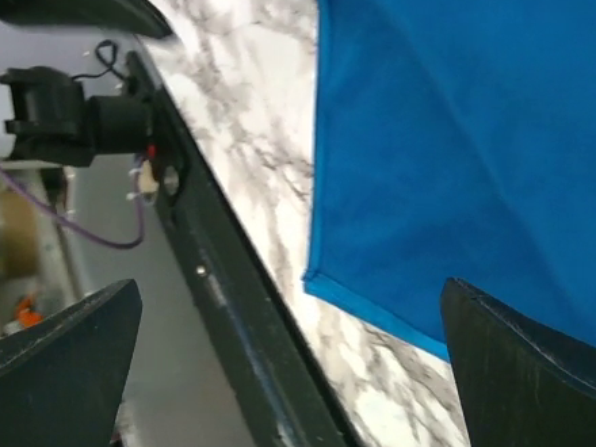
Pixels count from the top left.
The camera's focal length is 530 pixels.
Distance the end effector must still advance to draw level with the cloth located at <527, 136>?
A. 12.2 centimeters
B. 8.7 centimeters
B

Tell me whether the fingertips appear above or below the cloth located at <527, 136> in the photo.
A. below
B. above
A

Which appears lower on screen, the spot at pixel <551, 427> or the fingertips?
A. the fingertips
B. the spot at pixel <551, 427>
B

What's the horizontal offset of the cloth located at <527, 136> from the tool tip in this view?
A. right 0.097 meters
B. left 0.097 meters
A

